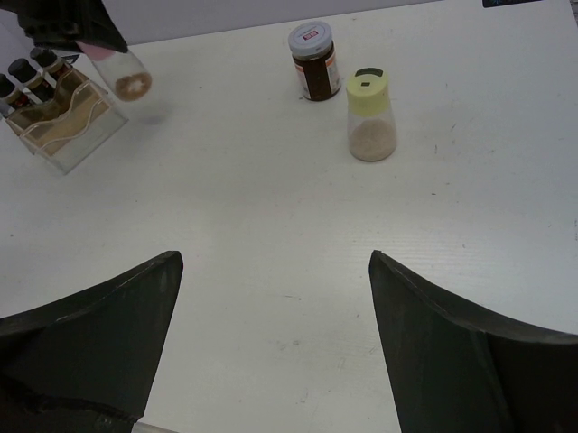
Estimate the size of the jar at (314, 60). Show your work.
Real size ≈ 10.8 cm
Edge pixels: (307, 23), (322, 100)
Size in the image = √((322 − 307)² + (100 − 23)²) = 78 px
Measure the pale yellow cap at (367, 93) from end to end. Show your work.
Real size ≈ 5.3 cm
Edge pixels: (366, 69), (369, 116)
Size in the image = √((369 − 366)² + (116 − 69)²) = 47 px
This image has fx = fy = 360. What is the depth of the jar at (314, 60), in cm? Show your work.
Distance from the camera = focal length × real size ÷ size in the image = 360 × 10.8 ÷ 78 = 49.8 cm
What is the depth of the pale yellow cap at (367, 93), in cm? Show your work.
Distance from the camera = focal length × real size ÷ size in the image = 360 × 5.3 ÷ 47 = 40.6 cm
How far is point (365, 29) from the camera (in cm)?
61.1
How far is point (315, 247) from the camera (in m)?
0.426
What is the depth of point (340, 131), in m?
0.508
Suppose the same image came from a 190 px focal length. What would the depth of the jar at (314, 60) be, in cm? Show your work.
Distance from the camera = focal length × real size ÷ size in the image = 190 × 10.8 ÷ 78 = 26.3 cm
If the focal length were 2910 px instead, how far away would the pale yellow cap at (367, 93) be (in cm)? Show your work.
Distance from the camera = focal length × real size ÷ size in the image = 2910 × 5.3 ÷ 47 = 328.1 cm
